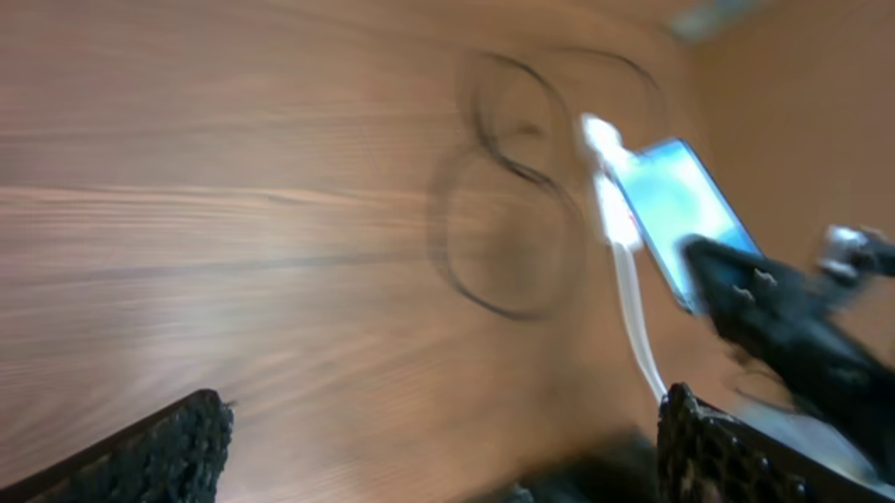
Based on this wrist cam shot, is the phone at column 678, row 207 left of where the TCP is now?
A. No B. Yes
A.
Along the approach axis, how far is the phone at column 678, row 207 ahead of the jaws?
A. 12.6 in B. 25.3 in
A.
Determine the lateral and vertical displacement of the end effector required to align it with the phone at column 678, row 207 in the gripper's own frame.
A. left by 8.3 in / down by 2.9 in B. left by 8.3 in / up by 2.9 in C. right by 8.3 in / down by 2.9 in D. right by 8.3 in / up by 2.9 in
C.
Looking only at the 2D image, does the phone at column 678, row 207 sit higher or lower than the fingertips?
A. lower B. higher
B.
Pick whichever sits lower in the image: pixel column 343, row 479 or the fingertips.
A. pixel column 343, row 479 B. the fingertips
A.
